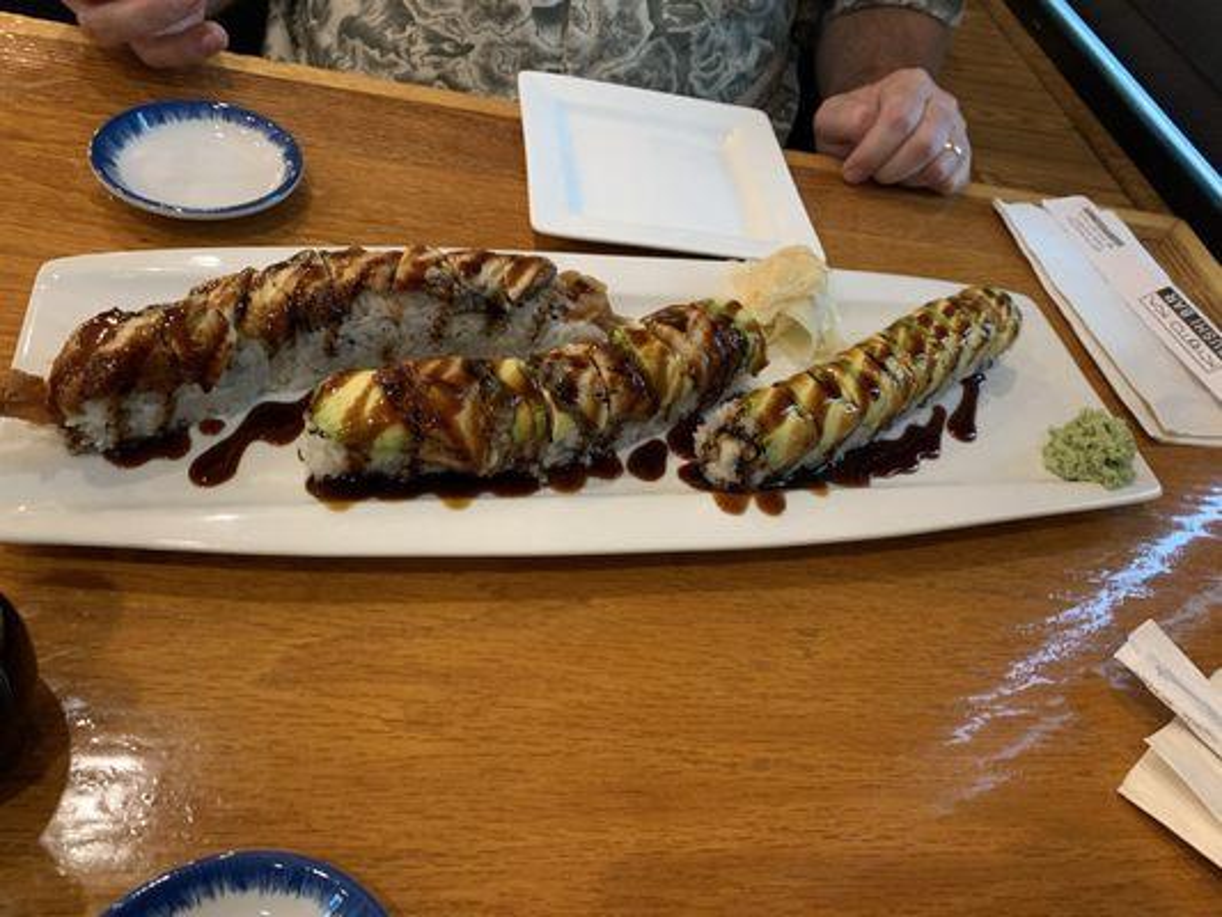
Query: If you measured from the camera, would the sushi roll piece at pixel 528,400 or the square white plate at pixel 656,170 be closer?
Result: The sushi roll piece
Query: Looking at this photo, what's the depth of the small blue dish at pixel 196,159? I need it in cm.
Result: Approximately 65.4 cm
Query: Depth to the sushi roll at pixel 303,335, please. I need it in cm.
Result: Approximately 57.9 cm
Query: What's the range from the camera to the blue rim bowl at pixel 182,113? I need it in cm.
Result: Approximately 66.1 cm
